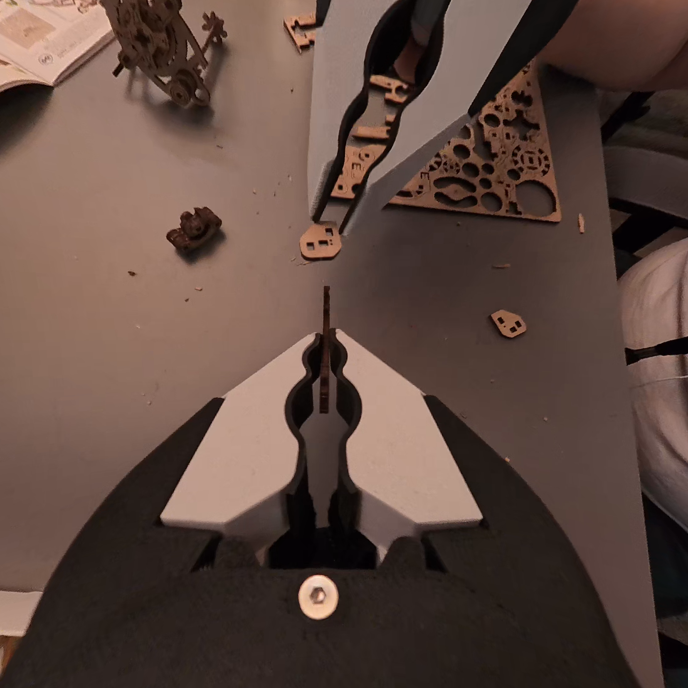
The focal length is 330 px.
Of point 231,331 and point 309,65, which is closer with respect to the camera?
point 231,331

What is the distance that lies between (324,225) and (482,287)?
0.126 m

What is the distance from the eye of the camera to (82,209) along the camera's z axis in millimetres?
199

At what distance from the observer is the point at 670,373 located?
298 millimetres

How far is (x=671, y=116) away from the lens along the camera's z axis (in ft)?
4.850

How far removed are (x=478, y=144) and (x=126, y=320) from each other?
27.6 centimetres

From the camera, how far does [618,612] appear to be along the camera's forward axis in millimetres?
178

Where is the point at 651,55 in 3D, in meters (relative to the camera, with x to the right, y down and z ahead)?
(0.238, -0.223, 0.288)

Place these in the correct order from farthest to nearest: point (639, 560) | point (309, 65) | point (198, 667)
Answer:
1. point (309, 65)
2. point (639, 560)
3. point (198, 667)

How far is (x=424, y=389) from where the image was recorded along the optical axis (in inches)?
7.89

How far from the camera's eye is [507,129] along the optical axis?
0.274 meters

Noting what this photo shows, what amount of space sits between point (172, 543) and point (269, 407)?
3.9 centimetres

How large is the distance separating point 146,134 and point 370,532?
0.270 meters

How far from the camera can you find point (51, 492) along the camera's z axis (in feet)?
0.495

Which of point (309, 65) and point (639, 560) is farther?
point (309, 65)

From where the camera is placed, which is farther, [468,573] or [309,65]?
[309,65]

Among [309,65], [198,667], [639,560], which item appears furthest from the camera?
[309,65]

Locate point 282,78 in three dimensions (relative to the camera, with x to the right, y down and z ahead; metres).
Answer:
(-0.046, -0.193, 0.257)

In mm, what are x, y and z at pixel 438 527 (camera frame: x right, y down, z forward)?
(18, 35, 63)

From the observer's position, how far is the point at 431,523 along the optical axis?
63 millimetres

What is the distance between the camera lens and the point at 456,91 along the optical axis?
0.439 feet

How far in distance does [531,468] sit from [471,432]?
145 millimetres

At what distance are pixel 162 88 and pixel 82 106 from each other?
5.3cm
